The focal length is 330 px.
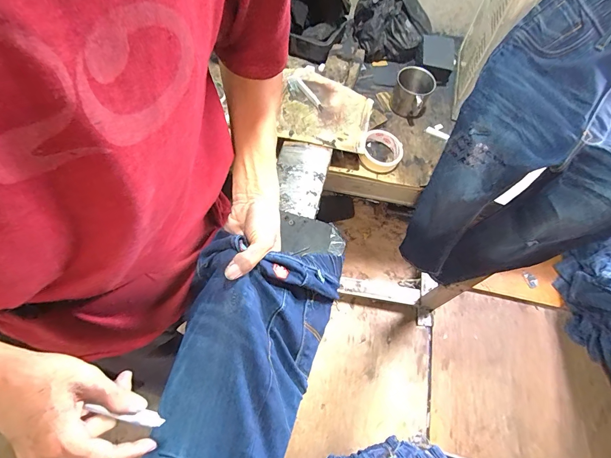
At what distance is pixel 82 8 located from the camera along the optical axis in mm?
182

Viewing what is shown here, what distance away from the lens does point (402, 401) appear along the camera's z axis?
4.115 feet

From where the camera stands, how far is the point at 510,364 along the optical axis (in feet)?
4.35

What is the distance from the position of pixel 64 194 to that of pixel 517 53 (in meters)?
0.64

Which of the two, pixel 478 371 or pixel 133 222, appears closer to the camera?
pixel 133 222

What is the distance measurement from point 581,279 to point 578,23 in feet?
4.11

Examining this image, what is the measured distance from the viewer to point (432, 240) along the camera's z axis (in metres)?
0.72

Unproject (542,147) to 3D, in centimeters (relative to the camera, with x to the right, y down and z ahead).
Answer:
(35.8, -12.3, 48.6)

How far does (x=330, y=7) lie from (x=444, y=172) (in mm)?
467

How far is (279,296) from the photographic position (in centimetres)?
41.0

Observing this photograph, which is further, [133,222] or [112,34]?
[133,222]

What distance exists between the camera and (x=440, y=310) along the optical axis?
1.38 m

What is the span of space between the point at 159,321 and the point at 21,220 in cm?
22.7

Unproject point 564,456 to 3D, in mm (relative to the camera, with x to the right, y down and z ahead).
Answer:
(982, 867, 1190)

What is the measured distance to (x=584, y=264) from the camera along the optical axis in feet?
4.42

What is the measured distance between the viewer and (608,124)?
48.0cm

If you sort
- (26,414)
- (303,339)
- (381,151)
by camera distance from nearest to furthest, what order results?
(26,414), (303,339), (381,151)

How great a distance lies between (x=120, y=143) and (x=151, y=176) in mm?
45

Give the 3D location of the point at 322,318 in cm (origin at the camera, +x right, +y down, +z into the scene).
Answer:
(2.5, 13.2, 47.2)

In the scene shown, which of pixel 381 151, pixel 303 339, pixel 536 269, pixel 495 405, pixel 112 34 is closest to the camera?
pixel 112 34

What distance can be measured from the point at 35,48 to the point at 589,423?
183.6 cm

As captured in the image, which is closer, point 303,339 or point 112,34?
point 112,34

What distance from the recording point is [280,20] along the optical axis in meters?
0.35
